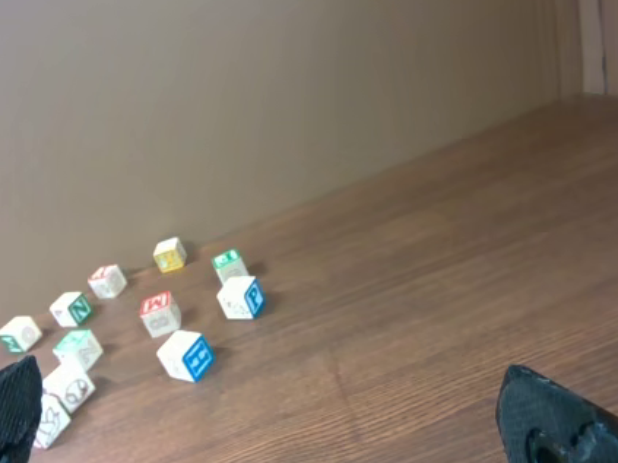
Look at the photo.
Is the pale wooden football-marked cube at pixel [184, 352] more than 21 millimeters in width? Reply YES or NO.
Answer:
YES.
camera to the pale wooden football-marked cube at pixel [184, 352] distance pls
Roughly is fine.
Answer:
395 millimeters.
